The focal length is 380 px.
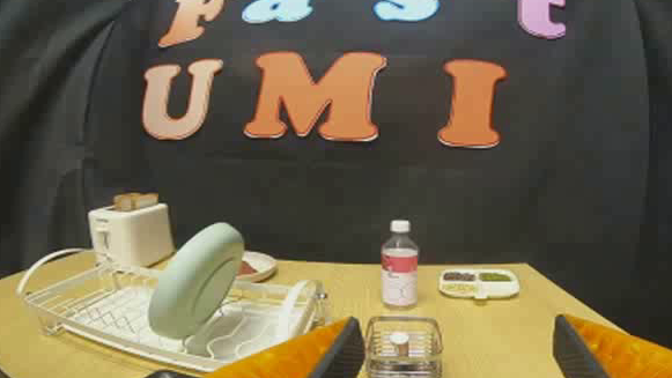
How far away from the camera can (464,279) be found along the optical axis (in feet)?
2.25

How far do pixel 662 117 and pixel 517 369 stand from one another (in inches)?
34.66

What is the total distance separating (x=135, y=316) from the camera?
1.678 feet

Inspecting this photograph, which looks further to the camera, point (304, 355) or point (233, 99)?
point (233, 99)

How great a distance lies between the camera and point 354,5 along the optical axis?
37.15 inches

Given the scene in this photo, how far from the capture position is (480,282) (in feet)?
2.15

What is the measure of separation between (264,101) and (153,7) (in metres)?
0.69

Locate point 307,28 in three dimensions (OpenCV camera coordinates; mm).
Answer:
(-106, -501, 965)

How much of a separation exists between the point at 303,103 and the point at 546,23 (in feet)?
2.34

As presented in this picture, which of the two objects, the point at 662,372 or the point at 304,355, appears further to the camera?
the point at 304,355

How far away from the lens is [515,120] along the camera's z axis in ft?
2.77

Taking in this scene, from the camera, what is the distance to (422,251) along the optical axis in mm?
878

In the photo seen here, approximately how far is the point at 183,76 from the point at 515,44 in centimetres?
94.9

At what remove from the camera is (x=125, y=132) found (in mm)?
1064

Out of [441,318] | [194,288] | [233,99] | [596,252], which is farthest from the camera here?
[233,99]

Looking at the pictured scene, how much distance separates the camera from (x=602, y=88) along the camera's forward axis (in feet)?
2.60

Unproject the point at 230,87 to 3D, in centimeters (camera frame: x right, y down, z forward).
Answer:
(-30.6, -31.4, 99.8)
